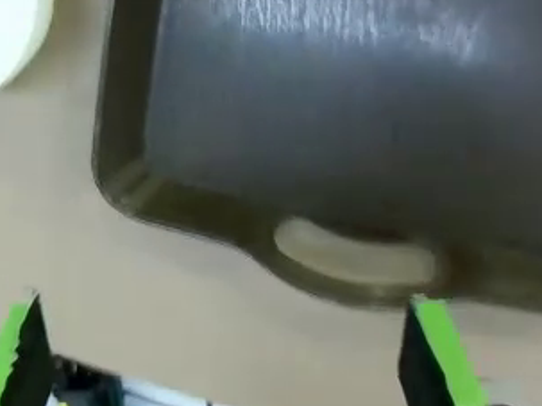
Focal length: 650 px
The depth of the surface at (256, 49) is 32 centimetres.
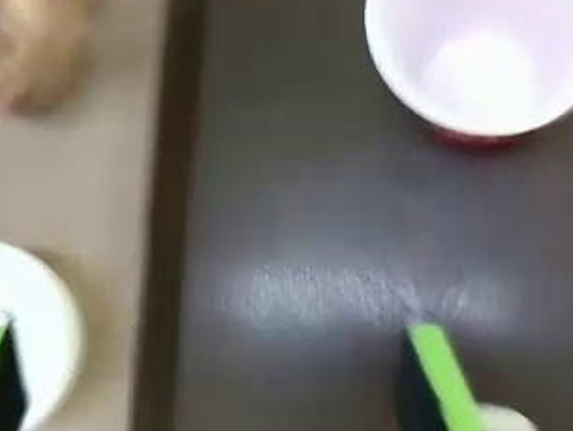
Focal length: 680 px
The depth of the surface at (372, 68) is 37 centimetres.
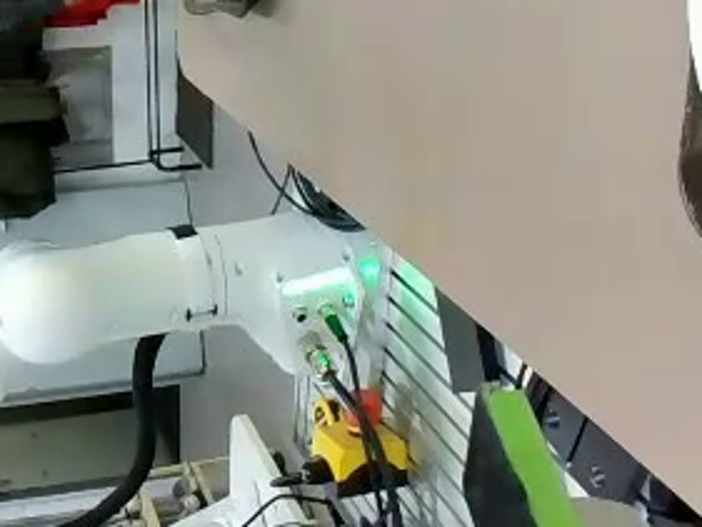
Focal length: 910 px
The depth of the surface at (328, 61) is 65 centimetres.
